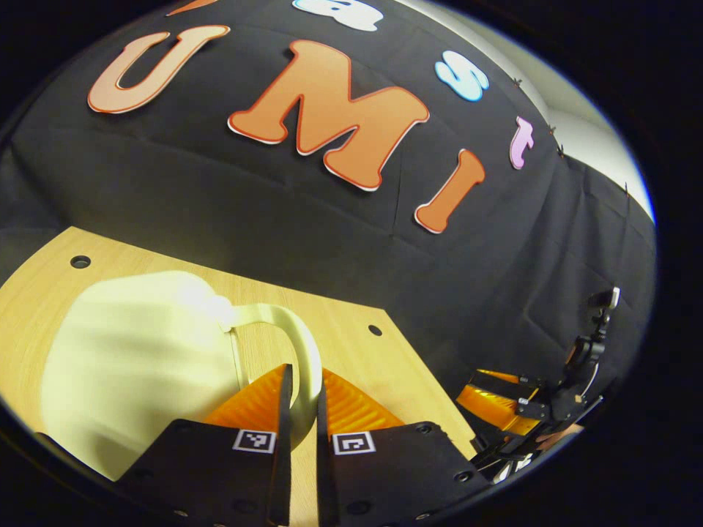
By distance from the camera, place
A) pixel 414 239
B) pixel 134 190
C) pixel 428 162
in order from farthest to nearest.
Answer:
pixel 414 239
pixel 428 162
pixel 134 190

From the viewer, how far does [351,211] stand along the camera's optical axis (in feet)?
2.010

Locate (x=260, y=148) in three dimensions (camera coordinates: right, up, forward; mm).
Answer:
(-183, 286, 420)

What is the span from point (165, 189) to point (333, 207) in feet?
1.398

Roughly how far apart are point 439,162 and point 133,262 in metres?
0.926

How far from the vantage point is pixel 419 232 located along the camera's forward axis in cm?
75.0

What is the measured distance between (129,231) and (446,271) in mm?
1024

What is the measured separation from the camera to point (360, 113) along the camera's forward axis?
0.436 m

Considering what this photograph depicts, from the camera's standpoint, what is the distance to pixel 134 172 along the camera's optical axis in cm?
32.0

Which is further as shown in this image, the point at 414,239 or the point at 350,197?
the point at 414,239

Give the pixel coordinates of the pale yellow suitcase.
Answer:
(130, 366)

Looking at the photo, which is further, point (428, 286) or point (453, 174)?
point (428, 286)

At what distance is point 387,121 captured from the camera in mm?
471

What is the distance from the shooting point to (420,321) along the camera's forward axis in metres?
0.863

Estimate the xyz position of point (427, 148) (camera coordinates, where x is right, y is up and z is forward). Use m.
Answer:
(0.224, 0.355, 0.553)

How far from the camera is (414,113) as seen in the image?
18.55 inches

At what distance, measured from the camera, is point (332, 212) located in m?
0.597

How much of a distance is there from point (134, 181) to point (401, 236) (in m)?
0.773
